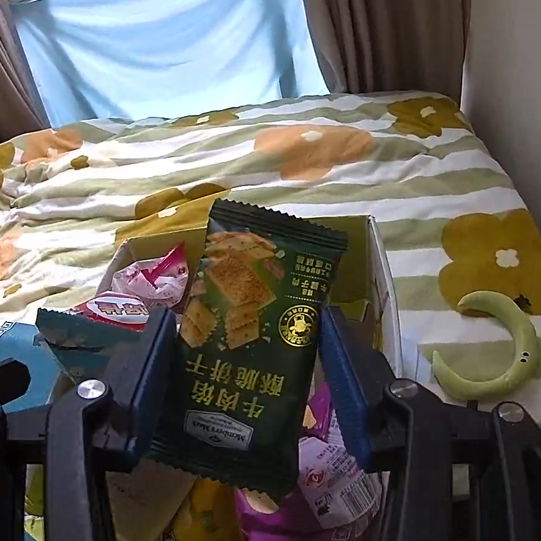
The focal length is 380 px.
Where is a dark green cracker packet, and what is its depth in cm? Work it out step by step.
Position in the image: (258, 294)
Opposite edges: (179, 331), (314, 363)
Apparent span = sqrt((314 - 179)**2 + (363 - 331)**2) = 139 px
Physical span ~ 4.2 cm
Depth = focal length * physical span / apparent span = 380 * 4.2 / 139 = 11.5 cm
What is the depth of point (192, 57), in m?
1.36
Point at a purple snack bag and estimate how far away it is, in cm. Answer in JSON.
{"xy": [316, 526], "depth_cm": 13.4}
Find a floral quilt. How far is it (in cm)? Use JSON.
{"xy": [33, 216], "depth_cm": 101.4}
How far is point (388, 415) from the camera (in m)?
0.07
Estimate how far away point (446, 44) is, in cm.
106.5
